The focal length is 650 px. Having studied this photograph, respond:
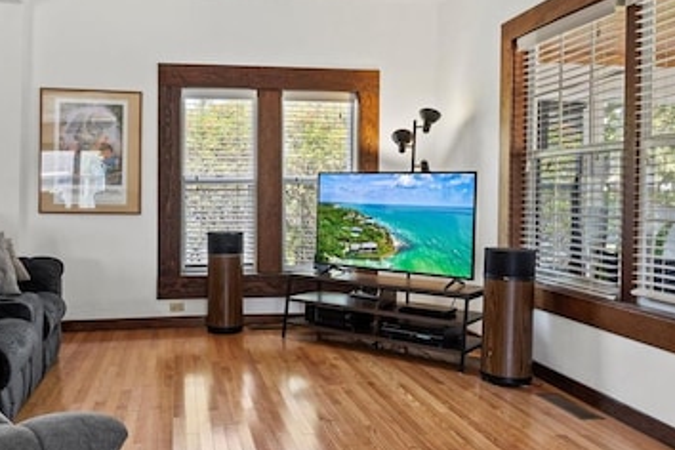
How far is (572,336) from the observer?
3848 millimetres

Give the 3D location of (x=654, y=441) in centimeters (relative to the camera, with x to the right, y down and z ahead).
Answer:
(144, 99, 316)

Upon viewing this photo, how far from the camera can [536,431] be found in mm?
3215

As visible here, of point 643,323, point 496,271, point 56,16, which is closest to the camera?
point 643,323

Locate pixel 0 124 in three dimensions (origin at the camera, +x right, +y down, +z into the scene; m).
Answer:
(-2.57, -0.76, 4.70)

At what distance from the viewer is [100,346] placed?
4.65m

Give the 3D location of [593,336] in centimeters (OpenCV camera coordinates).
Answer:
(137, 60, 366)

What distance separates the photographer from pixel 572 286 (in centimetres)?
397

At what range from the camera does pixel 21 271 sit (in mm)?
4098

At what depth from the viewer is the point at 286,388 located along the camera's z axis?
375cm

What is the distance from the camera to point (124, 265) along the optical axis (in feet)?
16.9

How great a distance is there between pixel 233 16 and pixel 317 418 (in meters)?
3.47

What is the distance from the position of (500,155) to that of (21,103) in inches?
141

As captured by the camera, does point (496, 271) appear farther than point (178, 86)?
No

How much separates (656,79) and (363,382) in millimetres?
2270

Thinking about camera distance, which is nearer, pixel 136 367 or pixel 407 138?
pixel 136 367

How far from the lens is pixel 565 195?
4.07m

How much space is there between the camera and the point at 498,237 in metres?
4.69

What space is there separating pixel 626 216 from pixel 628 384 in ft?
2.75

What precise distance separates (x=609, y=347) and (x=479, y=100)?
215cm

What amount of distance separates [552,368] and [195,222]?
2.96 meters

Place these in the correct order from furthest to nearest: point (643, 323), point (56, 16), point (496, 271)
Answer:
1. point (56, 16)
2. point (496, 271)
3. point (643, 323)

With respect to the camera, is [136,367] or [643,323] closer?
[643,323]
